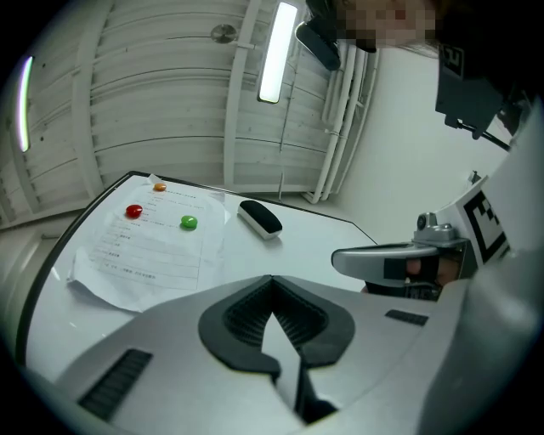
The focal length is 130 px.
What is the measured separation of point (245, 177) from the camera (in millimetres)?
1622

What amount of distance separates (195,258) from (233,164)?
4.339 feet

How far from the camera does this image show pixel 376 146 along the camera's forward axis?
4.278ft

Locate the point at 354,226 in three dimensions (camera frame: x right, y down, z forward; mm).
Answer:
(582, 77, 819)

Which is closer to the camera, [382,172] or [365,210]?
[382,172]

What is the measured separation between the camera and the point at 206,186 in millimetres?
369

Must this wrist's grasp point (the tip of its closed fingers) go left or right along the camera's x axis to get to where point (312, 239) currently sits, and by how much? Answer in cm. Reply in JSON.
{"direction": "right", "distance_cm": 11.6}

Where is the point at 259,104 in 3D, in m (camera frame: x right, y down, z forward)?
(-0.138, -1.246, 1.159)

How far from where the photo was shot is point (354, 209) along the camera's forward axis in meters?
1.707

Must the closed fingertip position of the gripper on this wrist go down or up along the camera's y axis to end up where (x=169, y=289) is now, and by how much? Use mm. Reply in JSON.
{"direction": "down", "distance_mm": 32}

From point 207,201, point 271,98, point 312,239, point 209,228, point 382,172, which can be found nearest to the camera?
point 209,228

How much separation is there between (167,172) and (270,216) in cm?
158.1

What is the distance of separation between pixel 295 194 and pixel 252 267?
6.249ft

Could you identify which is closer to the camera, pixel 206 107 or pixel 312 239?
pixel 312 239

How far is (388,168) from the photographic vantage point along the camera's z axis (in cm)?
122.9

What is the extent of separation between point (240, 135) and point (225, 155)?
328 millimetres

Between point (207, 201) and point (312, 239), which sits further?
point (312, 239)

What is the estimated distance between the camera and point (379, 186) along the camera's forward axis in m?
1.360

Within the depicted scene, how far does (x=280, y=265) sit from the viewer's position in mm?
230

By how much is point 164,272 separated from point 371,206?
2015mm

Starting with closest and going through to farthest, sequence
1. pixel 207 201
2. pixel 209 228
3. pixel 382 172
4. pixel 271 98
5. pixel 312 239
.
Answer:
pixel 209 228 < pixel 207 201 < pixel 312 239 < pixel 271 98 < pixel 382 172

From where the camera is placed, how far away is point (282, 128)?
142.1 centimetres

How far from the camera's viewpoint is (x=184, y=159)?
1203mm

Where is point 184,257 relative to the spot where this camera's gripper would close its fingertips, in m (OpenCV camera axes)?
(-0.133, 0.005, 0.047)

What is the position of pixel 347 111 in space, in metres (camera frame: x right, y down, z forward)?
(0.960, -1.333, 1.231)

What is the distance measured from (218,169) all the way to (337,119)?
5.141ft

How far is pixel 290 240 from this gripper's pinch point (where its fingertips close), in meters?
0.211
